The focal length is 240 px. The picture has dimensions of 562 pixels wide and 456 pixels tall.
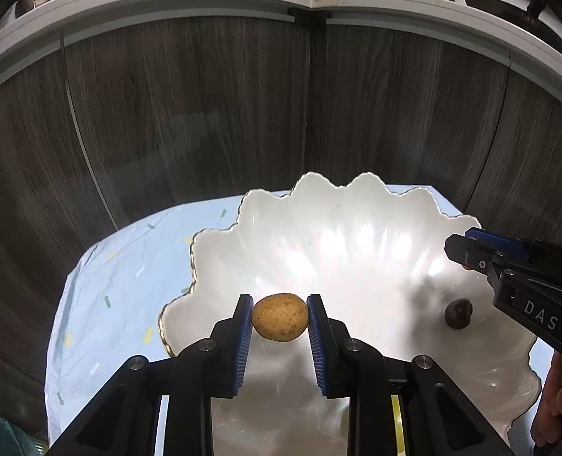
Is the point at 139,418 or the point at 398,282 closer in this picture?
the point at 139,418

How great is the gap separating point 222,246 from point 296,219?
0.076m

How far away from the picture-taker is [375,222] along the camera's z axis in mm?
226

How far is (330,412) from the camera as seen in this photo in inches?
4.79

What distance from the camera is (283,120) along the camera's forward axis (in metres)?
0.459

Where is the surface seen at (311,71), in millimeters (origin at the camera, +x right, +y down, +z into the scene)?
(66, -337, 424)

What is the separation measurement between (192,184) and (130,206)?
11.2 centimetres

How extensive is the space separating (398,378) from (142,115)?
1.184 feet

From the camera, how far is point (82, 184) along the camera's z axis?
9.06 inches

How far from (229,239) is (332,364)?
0.412ft

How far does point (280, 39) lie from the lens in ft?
1.110

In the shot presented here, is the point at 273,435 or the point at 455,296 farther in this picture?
the point at 455,296

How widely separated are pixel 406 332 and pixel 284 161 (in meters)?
0.442

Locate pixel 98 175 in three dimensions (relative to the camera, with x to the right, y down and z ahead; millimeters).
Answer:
(-246, -74, 245)

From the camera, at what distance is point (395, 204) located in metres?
0.223

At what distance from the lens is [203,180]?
0.390 m

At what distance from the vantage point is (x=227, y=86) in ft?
1.079

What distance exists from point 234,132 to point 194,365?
1.289ft

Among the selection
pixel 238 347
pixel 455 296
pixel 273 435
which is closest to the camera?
pixel 238 347

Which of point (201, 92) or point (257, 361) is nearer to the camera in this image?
point (257, 361)

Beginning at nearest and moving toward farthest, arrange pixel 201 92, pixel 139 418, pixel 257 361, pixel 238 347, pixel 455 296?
pixel 139 418
pixel 238 347
pixel 257 361
pixel 455 296
pixel 201 92

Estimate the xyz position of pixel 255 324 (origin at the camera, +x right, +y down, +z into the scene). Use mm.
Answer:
(-12, 45, 103)

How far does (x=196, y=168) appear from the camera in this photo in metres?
0.369
